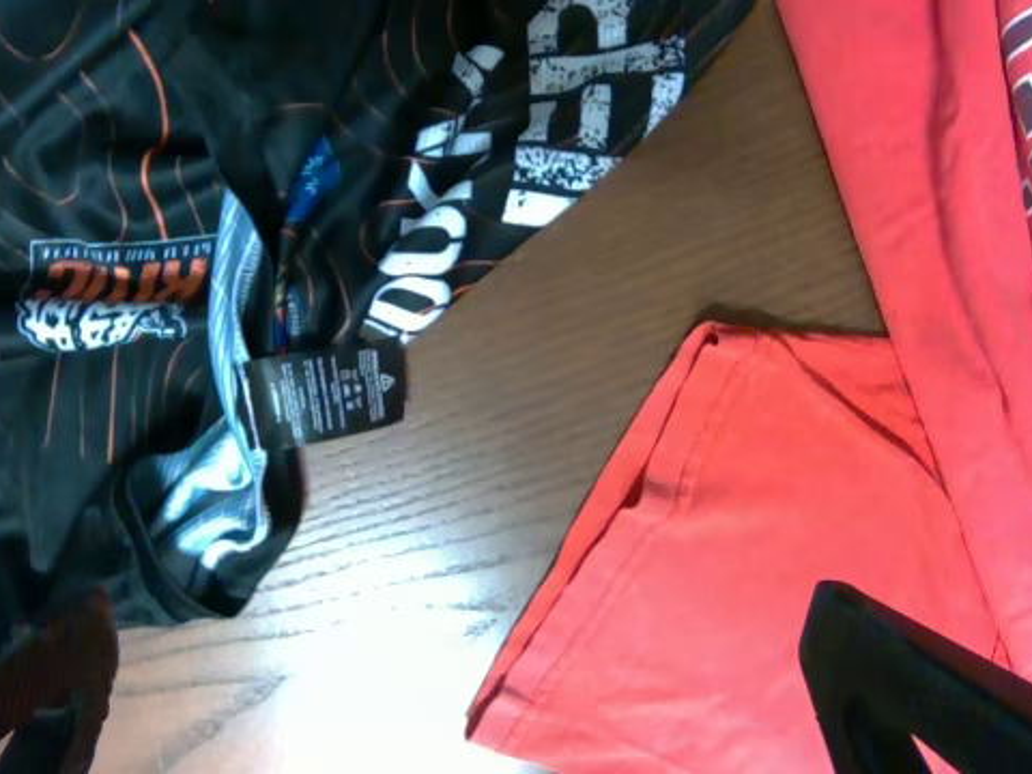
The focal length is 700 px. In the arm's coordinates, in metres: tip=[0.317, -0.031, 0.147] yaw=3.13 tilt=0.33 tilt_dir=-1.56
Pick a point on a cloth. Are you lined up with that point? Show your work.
Cloth: at (18, 142)
Going straight down, the gripper lands at: (459, 437)
Offset right in the picture ≈ -0.153 m
Offset up in the picture ≈ 0.102 m
Picture right, in the arm's axes = (cos(yaw), sin(yaw)) = (cos(3.13), sin(3.13)) = (-1.000, 0.012)
Picture up, in the arm's axes = (-sin(yaw), cos(yaw)) = (-0.012, -1.000)
Move = offset right × picture right + offset up × picture up = -0.153 × (-1.000, 0.012) + 0.102 × (-0.012, -1.000) = (0.152, -0.104) m
Target = tip + move = (0.317, -0.031) + (0.152, -0.104) = (0.469, -0.135) m
Length of the move = √(0.152² + (-0.104)²) = 0.184 m
Lined up (within 0.02 m)? 0.184 ≥ 0.02, so no
